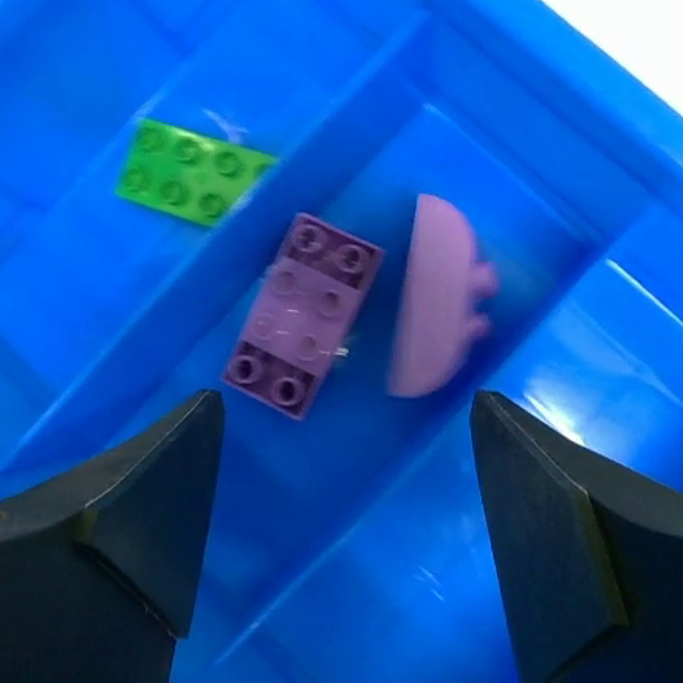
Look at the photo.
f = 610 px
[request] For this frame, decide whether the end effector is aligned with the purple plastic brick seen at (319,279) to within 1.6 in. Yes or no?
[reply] Yes
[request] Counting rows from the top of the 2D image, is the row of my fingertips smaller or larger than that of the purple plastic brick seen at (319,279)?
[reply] Larger
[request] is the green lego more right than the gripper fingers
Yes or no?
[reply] No
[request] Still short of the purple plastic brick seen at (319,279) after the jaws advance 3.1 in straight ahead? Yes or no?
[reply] No
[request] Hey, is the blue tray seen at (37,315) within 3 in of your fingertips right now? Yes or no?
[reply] No
